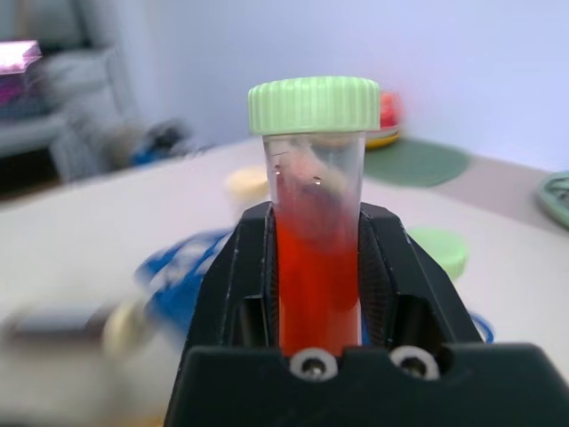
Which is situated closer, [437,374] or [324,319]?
[437,374]

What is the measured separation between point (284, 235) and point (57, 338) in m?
0.27

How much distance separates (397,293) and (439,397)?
0.73 inches

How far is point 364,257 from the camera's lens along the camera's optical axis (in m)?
0.09

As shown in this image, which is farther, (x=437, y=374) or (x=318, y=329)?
(x=318, y=329)

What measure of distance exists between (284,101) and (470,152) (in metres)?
0.63

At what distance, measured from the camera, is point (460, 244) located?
160mm

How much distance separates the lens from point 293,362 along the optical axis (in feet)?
0.20

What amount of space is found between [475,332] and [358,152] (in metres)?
0.04

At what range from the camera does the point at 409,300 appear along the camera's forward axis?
0.07 m

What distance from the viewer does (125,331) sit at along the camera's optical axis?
27.5 centimetres

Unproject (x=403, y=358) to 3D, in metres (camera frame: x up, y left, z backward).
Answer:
(-0.025, -0.021, -0.061)

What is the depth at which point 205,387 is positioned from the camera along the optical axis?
2.21 inches

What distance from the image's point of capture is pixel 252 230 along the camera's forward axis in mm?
83

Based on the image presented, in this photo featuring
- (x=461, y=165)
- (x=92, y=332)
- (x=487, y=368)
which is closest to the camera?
(x=487, y=368)

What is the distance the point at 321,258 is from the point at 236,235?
22mm

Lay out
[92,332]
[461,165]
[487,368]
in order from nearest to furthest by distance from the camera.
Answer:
[487,368], [92,332], [461,165]

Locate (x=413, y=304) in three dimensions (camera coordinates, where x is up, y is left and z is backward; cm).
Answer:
(-1.7, -2.5, -6.6)

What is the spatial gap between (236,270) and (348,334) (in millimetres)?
44

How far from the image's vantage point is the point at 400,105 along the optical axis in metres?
0.67

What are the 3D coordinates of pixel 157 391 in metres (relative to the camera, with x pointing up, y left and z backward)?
(-0.124, 0.085, -0.241)

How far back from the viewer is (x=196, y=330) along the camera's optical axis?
0.07m

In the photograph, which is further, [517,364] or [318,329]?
[318,329]
